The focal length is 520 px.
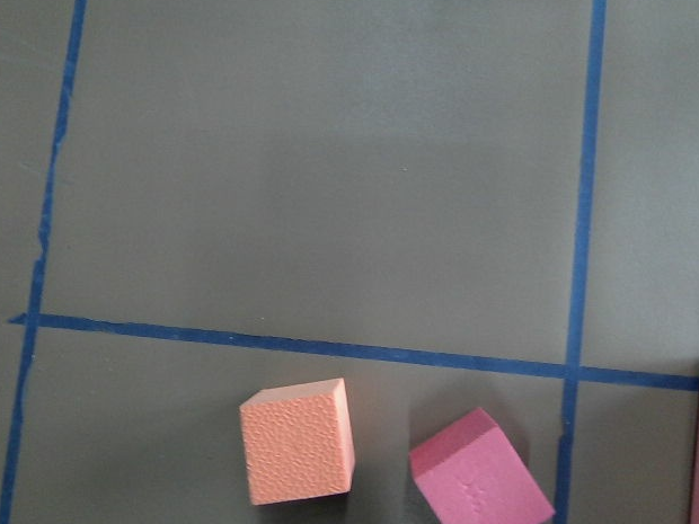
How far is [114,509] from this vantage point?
38.1 centimetres

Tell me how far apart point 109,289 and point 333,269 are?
17.0 centimetres

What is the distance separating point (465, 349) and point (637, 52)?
0.823ft

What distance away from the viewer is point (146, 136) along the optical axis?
400 mm

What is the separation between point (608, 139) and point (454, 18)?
5.65 inches

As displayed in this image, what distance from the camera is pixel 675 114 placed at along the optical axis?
0.375 metres

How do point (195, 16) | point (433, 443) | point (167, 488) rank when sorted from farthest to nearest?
1. point (195, 16)
2. point (167, 488)
3. point (433, 443)

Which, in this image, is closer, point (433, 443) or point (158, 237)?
point (433, 443)

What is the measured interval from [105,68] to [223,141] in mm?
114

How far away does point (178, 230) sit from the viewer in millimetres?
393

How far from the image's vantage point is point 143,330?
39.0 centimetres

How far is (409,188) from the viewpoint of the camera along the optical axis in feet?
1.260

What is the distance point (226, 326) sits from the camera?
1.266 feet

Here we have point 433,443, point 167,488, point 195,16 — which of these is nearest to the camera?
point 433,443

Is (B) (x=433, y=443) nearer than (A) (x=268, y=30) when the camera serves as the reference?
Yes

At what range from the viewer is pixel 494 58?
38.6 cm

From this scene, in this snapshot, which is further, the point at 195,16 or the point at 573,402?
the point at 195,16

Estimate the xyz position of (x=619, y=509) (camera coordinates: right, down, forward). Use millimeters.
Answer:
(186, 171, 359)

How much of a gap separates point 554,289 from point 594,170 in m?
0.090

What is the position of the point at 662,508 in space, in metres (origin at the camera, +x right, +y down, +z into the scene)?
(0.215, 0.169, 0.357)

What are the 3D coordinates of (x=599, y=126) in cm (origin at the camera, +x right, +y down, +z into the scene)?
(18.1, -9.8, 37.8)

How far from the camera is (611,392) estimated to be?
365 millimetres

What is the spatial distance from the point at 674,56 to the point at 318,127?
26.4 centimetres
